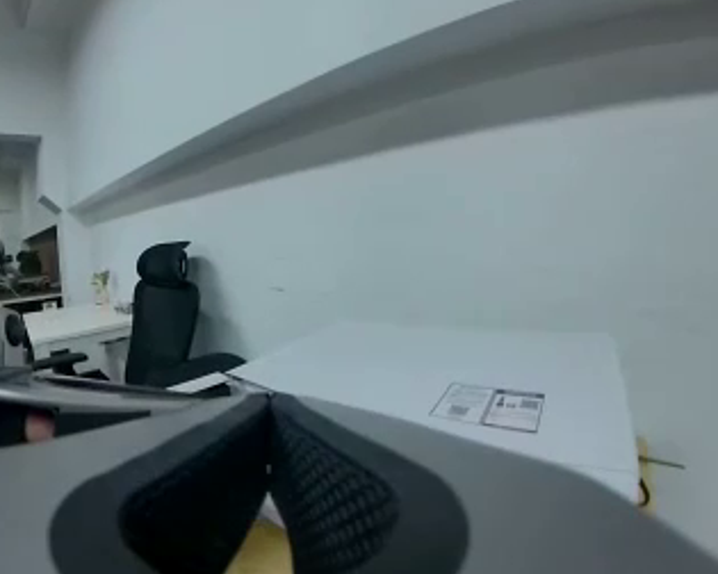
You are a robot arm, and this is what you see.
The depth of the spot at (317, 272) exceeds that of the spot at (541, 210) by 12.6in.
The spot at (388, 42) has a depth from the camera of 22.2in.
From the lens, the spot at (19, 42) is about 62.4in away.
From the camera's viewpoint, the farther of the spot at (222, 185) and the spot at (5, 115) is the spot at (5, 115).
